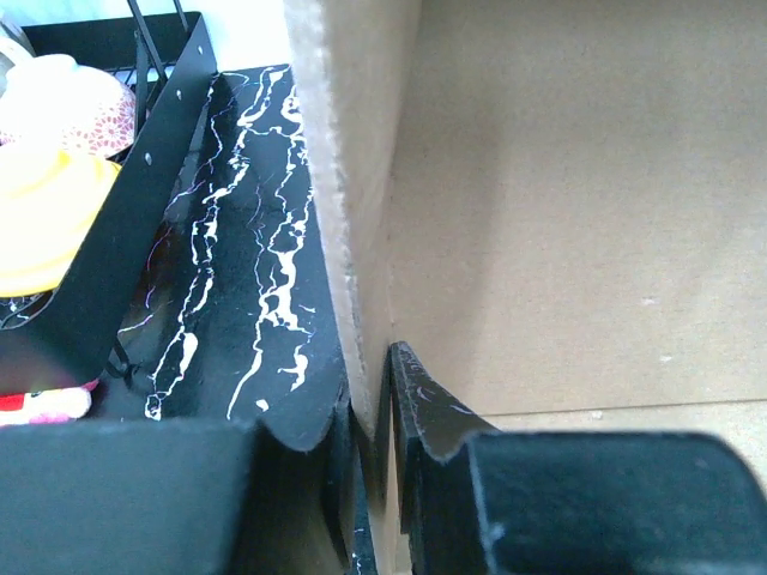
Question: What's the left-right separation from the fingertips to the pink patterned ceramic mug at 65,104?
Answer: 9.2 inches left.

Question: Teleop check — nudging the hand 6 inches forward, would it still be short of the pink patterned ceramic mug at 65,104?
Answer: Yes.

